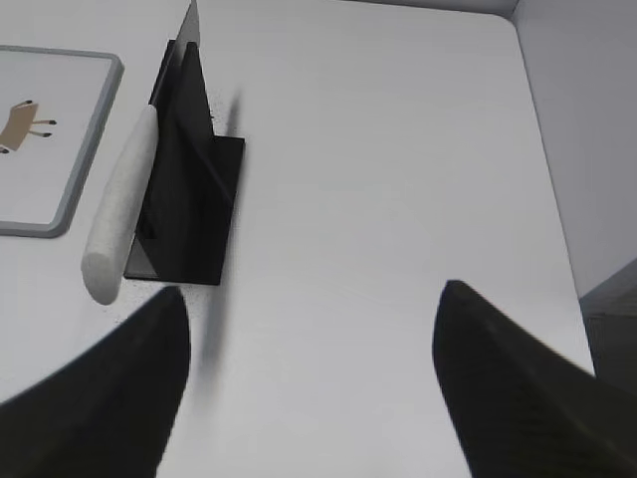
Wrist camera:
The true width of the handle is 21 millimetres.
Relative to the camera, the handle sits at a depth of 258 millimetres.
The z-distance from the camera to the black stand near (182, 233) is 384 millimetres.
